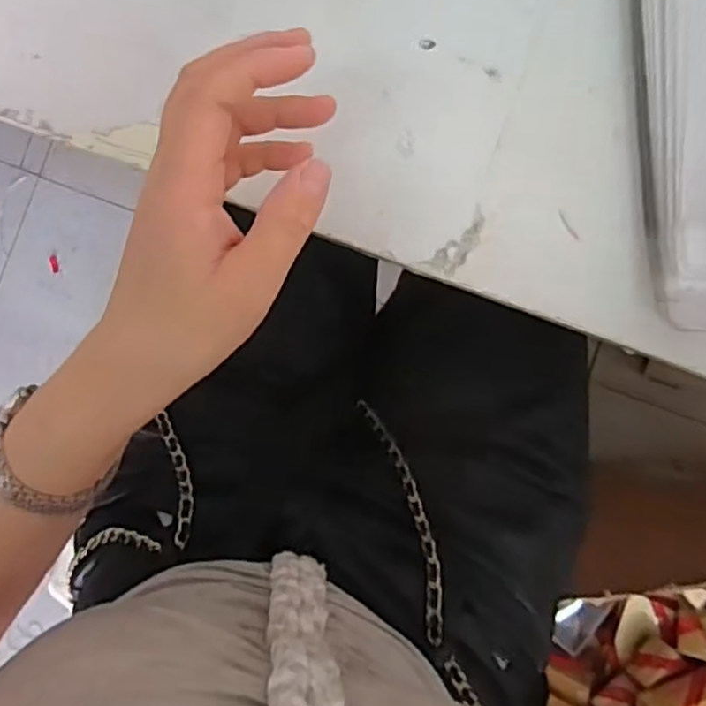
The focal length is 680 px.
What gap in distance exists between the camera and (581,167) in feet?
1.138

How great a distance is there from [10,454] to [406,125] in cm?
24.2

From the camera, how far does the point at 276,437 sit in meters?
0.503

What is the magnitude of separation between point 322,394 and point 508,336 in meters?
0.142

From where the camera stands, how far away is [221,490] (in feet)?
1.579

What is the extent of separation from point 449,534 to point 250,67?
36.2cm

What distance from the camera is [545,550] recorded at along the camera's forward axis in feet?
1.821

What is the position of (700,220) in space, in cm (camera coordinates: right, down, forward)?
(15.4, -6.5, 33.4)

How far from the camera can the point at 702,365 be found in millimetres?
360

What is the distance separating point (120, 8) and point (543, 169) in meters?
0.234

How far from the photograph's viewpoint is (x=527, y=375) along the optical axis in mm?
520

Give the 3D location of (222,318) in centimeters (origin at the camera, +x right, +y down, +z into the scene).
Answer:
(-4.8, -1.4, 24.0)

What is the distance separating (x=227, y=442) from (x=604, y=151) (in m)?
0.308

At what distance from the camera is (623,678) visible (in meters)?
0.973

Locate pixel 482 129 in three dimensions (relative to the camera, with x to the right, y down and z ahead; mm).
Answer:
(63, -115, 341)

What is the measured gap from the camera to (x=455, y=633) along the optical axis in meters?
0.467

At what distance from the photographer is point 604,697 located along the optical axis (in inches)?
38.07
